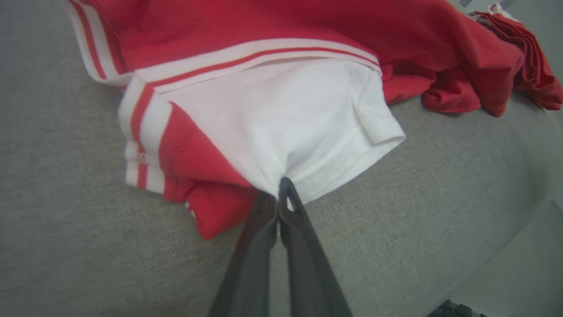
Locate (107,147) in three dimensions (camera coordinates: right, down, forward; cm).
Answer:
(-9.0, -1.1, 11.1)

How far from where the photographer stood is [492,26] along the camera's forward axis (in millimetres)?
289

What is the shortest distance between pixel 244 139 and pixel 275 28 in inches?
3.24

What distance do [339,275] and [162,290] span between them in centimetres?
9.7

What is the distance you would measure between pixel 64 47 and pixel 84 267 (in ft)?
0.416

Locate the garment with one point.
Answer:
[264, 22]

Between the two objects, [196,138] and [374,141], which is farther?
[374,141]

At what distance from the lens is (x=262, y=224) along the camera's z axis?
0.076 meters

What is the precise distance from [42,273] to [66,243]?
1.4cm

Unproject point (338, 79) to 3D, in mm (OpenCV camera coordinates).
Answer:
(36, -57, 137)

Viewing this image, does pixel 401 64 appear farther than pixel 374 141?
Yes

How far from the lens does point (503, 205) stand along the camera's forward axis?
0.210 meters

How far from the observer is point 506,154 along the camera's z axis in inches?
9.28

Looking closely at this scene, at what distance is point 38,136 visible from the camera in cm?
10.2

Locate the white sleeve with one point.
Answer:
(285, 114)

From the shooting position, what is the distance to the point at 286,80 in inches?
4.98

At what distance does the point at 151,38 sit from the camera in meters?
0.115

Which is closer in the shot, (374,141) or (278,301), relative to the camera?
(278,301)

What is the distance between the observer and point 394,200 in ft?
0.524
